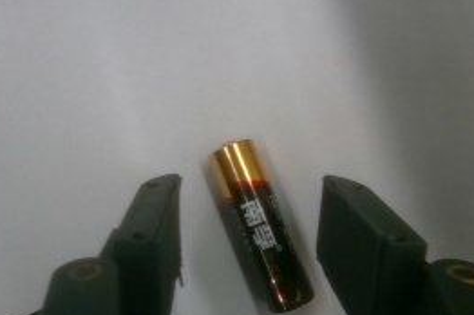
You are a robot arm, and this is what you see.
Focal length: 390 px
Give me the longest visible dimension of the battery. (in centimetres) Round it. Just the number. 5
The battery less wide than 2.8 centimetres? yes
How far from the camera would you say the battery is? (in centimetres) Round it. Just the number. 11
